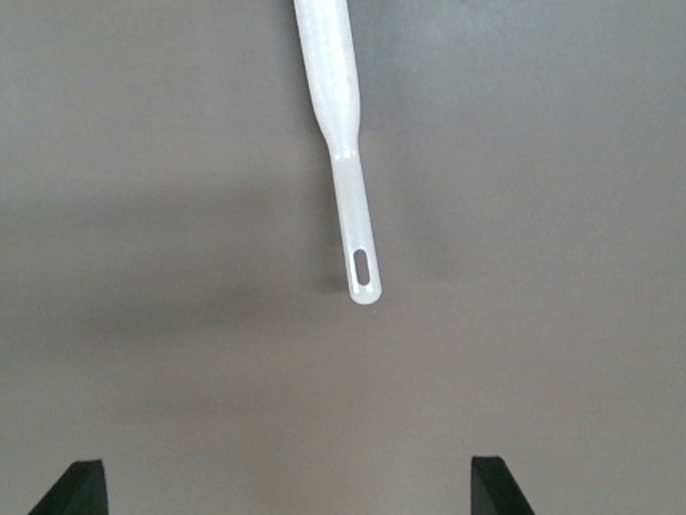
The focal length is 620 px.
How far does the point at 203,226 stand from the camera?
548 millimetres

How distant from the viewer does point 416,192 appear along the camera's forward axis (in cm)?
53.7

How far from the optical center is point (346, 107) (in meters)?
0.479

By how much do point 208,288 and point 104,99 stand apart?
187mm

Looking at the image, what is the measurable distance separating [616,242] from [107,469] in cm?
53.0

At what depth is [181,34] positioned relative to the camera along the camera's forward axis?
504 millimetres

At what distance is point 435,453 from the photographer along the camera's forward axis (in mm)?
604

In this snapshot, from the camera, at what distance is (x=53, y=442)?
60.7cm

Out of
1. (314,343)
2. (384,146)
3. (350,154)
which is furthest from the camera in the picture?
(314,343)

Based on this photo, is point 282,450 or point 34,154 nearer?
point 34,154

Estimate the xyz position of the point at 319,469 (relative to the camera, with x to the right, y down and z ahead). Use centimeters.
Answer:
(-2.4, 20.8, 61.1)

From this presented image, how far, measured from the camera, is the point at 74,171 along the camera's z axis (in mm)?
536

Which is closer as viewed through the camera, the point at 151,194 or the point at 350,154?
the point at 350,154

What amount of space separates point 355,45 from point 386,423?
1.136 feet

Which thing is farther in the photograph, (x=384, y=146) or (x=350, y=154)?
(x=384, y=146)

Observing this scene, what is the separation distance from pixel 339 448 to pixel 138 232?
280mm

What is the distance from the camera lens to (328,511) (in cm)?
62.3

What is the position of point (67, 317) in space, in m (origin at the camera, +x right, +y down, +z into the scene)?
(-0.257, 0.056, 0.572)

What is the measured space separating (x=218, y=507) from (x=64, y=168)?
0.362 meters

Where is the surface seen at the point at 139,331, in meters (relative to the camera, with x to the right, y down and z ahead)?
(-0.190, 0.069, 0.575)

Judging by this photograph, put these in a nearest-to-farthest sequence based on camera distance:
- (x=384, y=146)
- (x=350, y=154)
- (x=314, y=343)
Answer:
(x=350, y=154)
(x=384, y=146)
(x=314, y=343)

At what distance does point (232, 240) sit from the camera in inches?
21.70

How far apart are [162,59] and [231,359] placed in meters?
0.274
